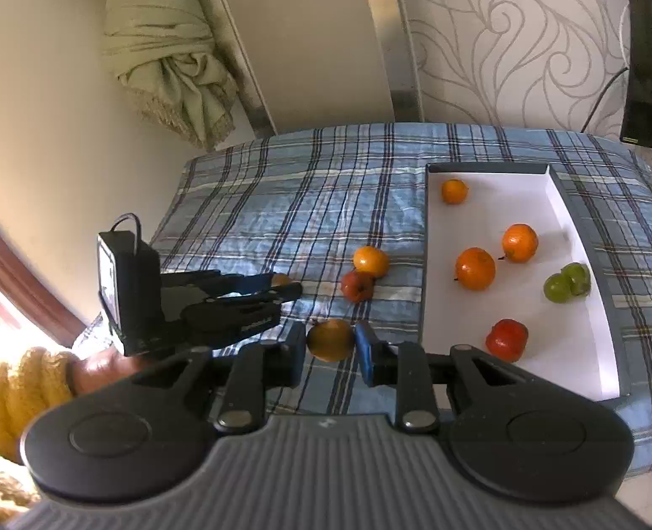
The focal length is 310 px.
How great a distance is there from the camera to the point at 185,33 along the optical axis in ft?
1.462

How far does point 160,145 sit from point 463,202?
62.7 cm

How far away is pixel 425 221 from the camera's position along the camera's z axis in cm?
30.8

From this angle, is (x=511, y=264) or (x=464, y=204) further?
(x=464, y=204)

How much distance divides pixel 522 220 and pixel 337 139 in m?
0.340

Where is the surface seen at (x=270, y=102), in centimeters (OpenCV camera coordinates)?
(-12.8, -37.0, 63.9)

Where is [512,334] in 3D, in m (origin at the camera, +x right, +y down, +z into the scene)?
(0.144, 0.055, 0.208)

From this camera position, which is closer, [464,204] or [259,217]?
[464,204]

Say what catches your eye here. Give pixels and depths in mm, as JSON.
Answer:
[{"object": "orange fruit", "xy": [331, 339], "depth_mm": 137}, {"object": "tray", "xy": [576, 230], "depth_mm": 254}]

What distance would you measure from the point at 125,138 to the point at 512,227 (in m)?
0.701

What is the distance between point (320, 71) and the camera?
1.813ft

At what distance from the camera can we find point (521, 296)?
258mm

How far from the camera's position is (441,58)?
49.8cm

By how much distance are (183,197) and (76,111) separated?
0.313 meters

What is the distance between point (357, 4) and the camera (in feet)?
1.380

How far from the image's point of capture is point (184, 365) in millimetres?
78

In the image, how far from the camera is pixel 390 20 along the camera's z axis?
1.386 feet
